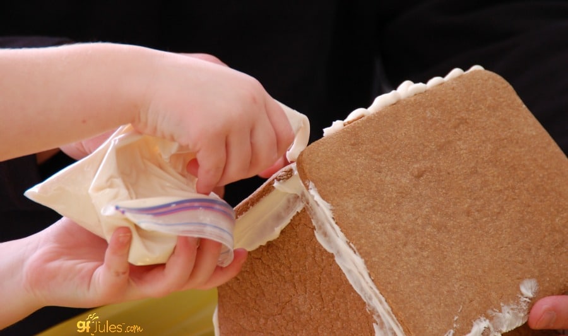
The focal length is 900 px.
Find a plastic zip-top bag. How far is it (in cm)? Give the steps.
Pixel: (146, 195)
Endpoints: (25, 195), (295, 157)
Size in the image = sqrt((295 - 25)^2 + (195 - 157)^2) = 273 px
True size ≈ 15.0 cm
Distance = focal length * true size / size in the image = 900 * 15.0 / 273 = 49.5 cm
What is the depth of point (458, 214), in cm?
52.0
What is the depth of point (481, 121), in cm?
55.0
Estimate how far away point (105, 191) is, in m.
0.478
